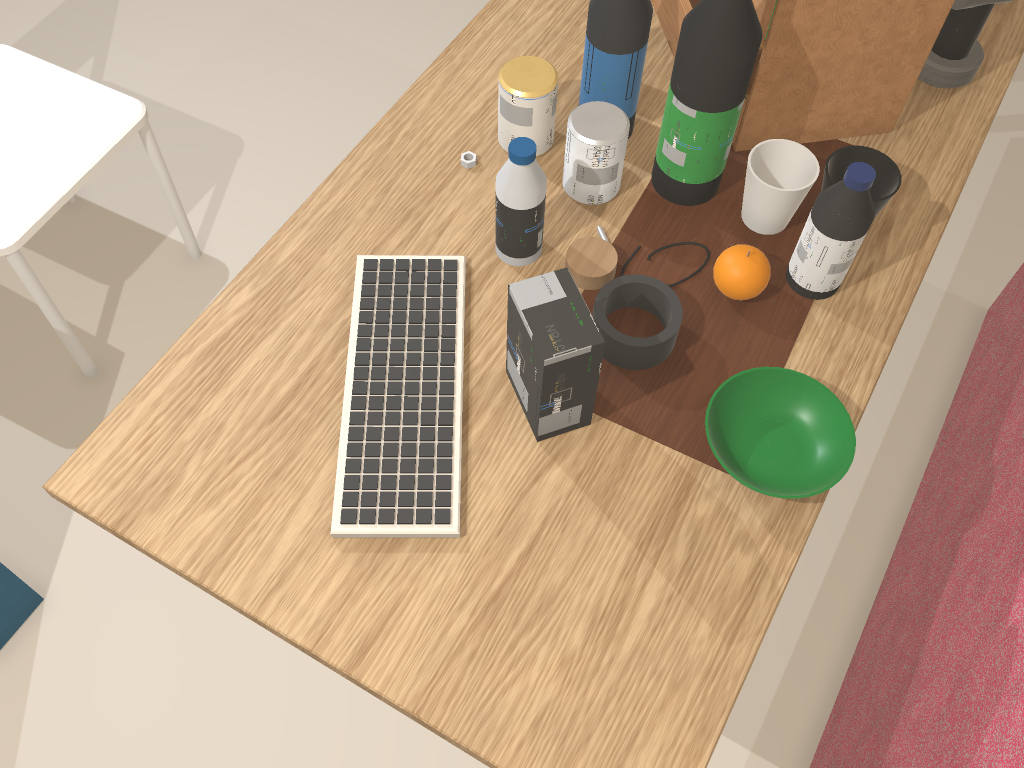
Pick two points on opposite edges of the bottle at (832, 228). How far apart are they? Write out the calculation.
Real size ≈ 6.3 cm
Opposite edges: (809, 217), (861, 243)
Size in the image = √((861 - 809)² + (243 - 217)²) = 58 px
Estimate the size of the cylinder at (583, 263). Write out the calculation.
Real size ≈ 6.0 cm
Opposite edges: (565, 263), (616, 263)
Size in the image = 616 - 565 = 51 px
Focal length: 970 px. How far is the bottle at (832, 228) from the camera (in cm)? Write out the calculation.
Distance = focal length × real size / size in the image = 970 × 6.3 / 58 = 105.4 cm
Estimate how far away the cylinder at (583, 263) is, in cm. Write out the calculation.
Distance = focal length × real size / size in the image = 970 × 6.0 / 51 = 114.1 cm
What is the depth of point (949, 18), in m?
1.29
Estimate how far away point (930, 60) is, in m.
1.33
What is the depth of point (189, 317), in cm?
224.2
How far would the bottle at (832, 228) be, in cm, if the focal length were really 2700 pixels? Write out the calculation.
Distance = focal length × real size / size in the image = 2700 × 6.3 / 58 = 293.3 cm
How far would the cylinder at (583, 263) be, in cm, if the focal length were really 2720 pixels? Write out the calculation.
Distance = focal length × real size / size in the image = 2720 × 6.0 / 51 = 320.0 cm
